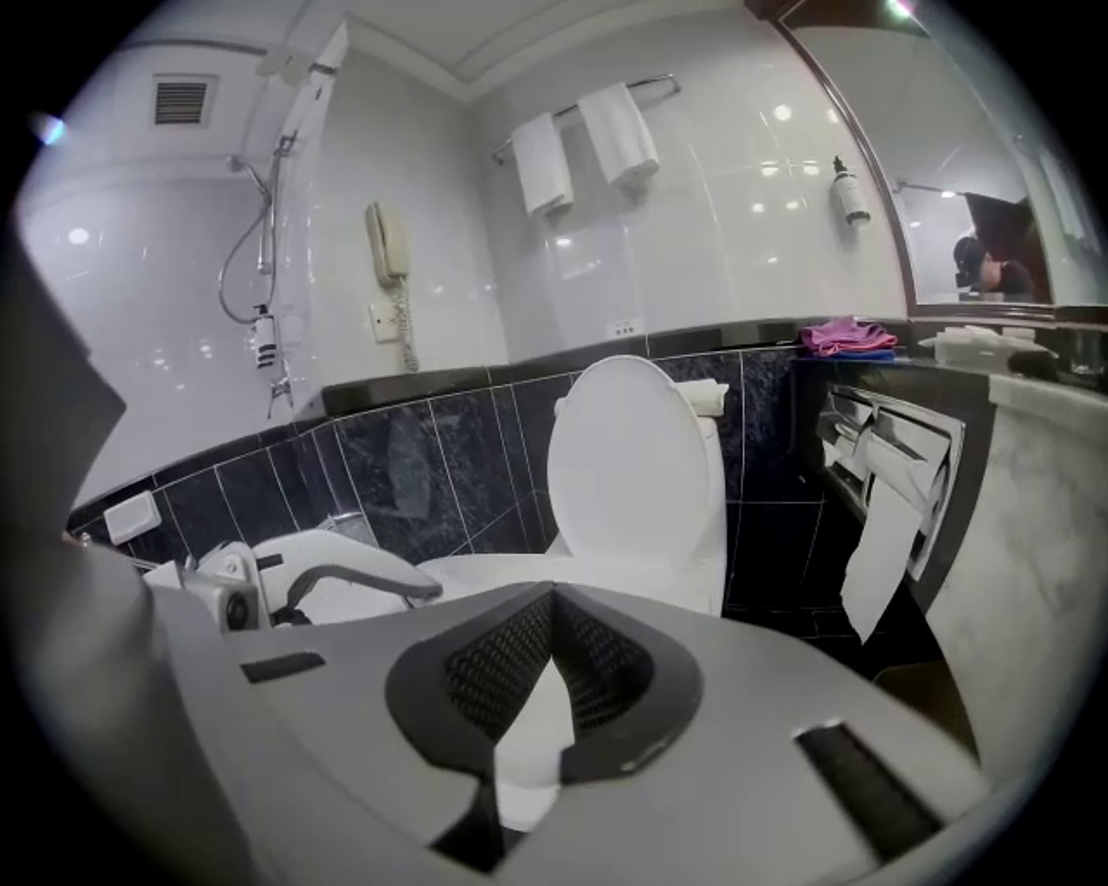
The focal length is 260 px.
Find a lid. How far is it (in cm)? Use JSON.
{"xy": [629, 454], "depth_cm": 52.0}
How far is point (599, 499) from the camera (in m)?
0.556
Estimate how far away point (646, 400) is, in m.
0.490
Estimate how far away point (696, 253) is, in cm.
49.4
